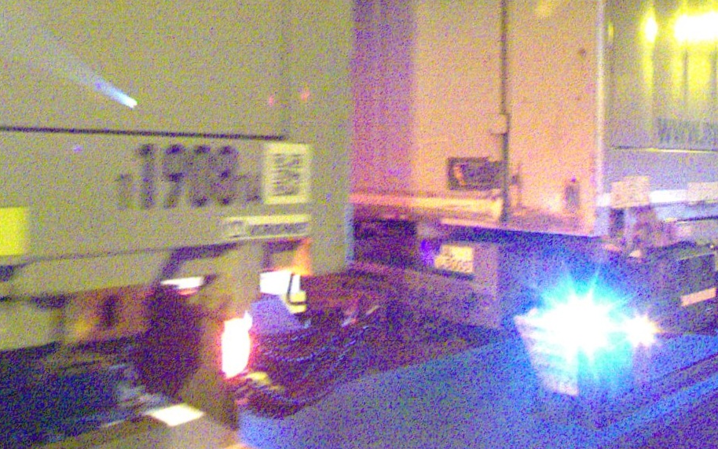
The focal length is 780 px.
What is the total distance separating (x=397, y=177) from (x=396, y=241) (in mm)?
358

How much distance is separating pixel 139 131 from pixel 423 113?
2.52 m

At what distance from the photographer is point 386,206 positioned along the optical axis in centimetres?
420

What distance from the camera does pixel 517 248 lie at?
4.15 m

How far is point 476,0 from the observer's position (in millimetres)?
3785

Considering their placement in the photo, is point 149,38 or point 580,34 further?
point 580,34

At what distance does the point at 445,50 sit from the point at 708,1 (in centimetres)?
146

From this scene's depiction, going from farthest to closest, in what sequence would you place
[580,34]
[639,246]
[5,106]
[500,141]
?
[639,246], [500,141], [580,34], [5,106]

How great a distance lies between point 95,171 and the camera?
162 cm

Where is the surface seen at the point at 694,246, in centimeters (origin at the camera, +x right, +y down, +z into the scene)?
(168, 9, 425)

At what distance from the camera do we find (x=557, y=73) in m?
3.55

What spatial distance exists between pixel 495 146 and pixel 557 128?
1.03 ft

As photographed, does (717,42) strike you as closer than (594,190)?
No

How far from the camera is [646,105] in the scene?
12.3 ft

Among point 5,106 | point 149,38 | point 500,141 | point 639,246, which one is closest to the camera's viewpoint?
point 5,106

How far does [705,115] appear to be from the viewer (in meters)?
4.22

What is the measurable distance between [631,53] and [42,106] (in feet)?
8.58

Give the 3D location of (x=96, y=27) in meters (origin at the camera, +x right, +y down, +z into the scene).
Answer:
(-0.55, -0.39, 1.55)

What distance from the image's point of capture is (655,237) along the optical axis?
4022 millimetres

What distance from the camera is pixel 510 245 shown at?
409cm

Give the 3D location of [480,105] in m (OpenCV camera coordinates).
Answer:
(0.57, -0.55, 3.80)

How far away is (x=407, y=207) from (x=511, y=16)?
1054mm

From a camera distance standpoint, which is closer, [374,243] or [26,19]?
[26,19]
